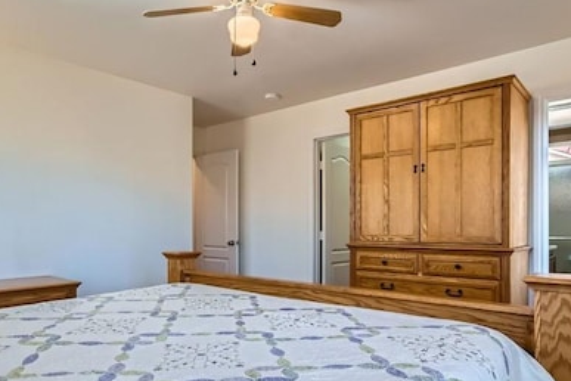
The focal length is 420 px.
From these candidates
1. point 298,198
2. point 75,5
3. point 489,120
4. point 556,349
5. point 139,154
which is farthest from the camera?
point 298,198

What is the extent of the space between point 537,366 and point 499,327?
0.19 metres

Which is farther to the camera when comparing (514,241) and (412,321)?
(514,241)

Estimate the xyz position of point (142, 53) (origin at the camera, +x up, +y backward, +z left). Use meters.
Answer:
(1.00, -3.14, 1.07)

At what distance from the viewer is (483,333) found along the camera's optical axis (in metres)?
1.31

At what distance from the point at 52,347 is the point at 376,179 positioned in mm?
2684

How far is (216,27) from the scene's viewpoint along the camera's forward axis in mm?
2740

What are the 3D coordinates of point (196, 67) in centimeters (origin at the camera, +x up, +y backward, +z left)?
(97, -343, 72)

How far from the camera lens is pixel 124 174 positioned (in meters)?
3.66

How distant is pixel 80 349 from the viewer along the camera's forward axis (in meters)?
1.13

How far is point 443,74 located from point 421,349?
2994mm

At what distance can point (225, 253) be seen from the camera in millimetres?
5007

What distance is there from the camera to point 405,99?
3283 millimetres

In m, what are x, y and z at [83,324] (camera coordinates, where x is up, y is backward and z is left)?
(-0.48, -1.41, 0.72)

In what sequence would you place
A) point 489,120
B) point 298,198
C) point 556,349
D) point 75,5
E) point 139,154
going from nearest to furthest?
1. point 556,349
2. point 75,5
3. point 489,120
4. point 139,154
5. point 298,198

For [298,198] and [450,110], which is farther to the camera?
[298,198]

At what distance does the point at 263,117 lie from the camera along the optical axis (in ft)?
16.2

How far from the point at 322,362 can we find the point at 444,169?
233cm

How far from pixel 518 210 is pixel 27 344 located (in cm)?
294

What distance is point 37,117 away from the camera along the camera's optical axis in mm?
3124

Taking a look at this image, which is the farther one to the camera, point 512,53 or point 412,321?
point 512,53

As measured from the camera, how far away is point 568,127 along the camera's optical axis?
5.50 meters

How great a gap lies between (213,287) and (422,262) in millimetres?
1633
